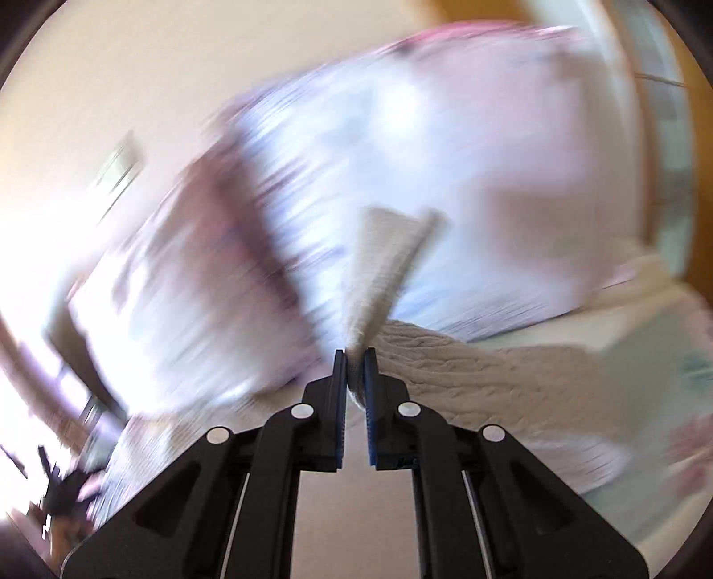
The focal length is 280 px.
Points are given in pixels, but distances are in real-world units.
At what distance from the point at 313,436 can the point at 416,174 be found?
0.734ft

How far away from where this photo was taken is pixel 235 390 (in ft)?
1.00

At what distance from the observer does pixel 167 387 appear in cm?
31.6

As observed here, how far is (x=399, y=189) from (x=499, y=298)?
0.524ft

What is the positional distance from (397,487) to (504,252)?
9.39 inches

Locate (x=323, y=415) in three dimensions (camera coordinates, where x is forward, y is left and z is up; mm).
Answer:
(78, 9, -38)

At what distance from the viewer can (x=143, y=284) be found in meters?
0.27

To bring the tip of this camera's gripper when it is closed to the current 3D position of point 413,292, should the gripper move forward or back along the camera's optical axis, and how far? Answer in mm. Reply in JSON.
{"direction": "forward", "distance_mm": 148}

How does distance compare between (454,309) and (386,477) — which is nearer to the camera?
(386,477)

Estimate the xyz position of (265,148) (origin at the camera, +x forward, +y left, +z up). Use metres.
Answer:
(0.245, 0.092, 0.148)

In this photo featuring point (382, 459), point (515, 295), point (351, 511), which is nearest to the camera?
point (382, 459)

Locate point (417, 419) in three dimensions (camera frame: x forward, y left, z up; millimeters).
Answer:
(72, -18, -37)

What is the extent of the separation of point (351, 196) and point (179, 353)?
286 mm

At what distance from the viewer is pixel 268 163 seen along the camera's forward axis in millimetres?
251

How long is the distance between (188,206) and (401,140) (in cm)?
23.6

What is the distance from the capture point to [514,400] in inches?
7.11

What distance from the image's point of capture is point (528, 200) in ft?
0.70

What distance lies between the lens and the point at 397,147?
219mm

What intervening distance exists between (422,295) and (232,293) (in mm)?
215

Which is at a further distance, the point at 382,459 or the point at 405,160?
the point at 405,160

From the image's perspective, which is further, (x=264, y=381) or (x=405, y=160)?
(x=264, y=381)

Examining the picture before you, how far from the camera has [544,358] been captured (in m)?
0.20

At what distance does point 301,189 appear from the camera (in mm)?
254

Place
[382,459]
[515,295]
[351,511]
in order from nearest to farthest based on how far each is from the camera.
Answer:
[382,459] → [351,511] → [515,295]

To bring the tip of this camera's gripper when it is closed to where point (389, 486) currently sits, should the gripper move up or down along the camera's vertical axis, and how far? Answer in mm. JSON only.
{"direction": "down", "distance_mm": 124}

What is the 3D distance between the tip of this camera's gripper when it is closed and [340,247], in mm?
162

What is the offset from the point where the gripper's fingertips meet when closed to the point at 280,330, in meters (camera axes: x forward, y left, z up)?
(0.214, 0.097, -0.013)
